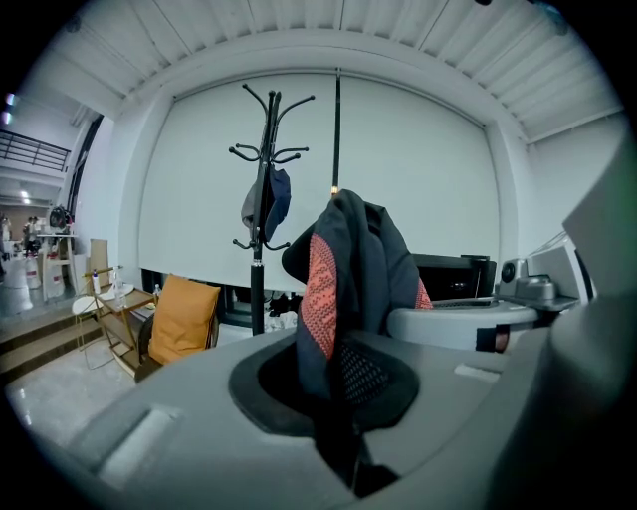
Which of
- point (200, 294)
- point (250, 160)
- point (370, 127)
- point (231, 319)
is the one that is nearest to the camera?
point (250, 160)

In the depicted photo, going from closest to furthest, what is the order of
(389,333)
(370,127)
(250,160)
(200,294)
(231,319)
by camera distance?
1. (389,333)
2. (250,160)
3. (200,294)
4. (370,127)
5. (231,319)

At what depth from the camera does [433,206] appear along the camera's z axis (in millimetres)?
877

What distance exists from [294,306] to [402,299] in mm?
1072

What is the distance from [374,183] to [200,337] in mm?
1327

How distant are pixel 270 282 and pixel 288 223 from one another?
1.237ft

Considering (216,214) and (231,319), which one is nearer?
(216,214)

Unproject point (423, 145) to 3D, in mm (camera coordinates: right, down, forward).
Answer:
(796, -815, 860)

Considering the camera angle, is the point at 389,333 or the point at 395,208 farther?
the point at 395,208

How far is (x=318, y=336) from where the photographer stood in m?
0.075

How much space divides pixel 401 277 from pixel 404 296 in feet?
0.053

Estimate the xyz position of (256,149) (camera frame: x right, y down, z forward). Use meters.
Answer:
(-0.254, -0.420, 0.516)

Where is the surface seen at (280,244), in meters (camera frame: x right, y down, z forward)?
(-0.233, -0.051, 0.889)

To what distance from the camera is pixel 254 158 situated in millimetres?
473

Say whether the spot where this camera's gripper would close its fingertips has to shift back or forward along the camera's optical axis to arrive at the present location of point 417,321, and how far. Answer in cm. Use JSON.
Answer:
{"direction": "back", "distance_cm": 2.4}

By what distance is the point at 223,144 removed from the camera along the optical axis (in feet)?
2.770

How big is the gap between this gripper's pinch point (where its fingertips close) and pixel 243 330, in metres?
1.181

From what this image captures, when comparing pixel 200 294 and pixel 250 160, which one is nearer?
pixel 250 160

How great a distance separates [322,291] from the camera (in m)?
0.083

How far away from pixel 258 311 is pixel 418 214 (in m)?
1.071

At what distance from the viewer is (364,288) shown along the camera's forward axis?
0.108 metres

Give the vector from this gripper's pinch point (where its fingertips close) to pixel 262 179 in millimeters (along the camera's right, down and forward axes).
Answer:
(-209, -314, 376)

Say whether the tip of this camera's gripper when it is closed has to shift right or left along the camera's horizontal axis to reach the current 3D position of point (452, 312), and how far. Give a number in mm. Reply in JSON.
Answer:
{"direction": "right", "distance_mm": 78}

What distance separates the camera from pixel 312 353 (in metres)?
0.075

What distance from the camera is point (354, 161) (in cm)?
86.5

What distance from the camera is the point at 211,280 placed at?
891 millimetres

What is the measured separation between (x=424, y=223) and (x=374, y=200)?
385 millimetres
